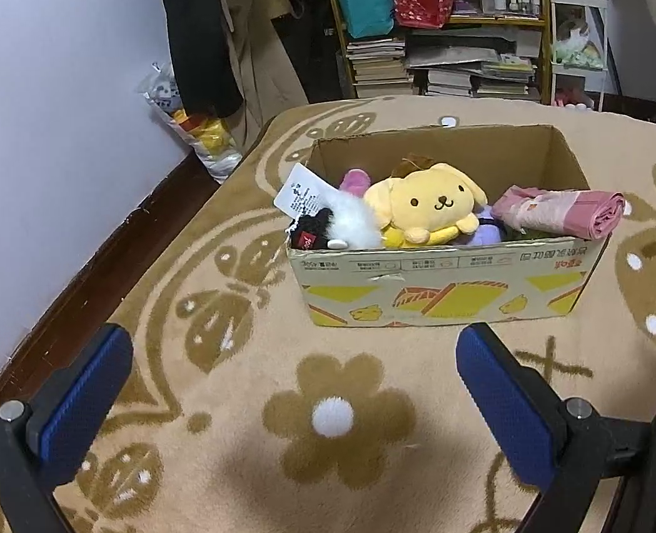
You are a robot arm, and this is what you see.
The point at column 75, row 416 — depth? approximately 6.8 cm
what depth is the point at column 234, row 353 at approximately 35.1 cm
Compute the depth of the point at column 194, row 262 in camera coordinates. approximately 45.8 cm
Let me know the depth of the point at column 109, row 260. approximately 111.6 cm
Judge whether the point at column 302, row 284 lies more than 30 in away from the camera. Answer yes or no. no
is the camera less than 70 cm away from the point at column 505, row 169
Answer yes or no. yes
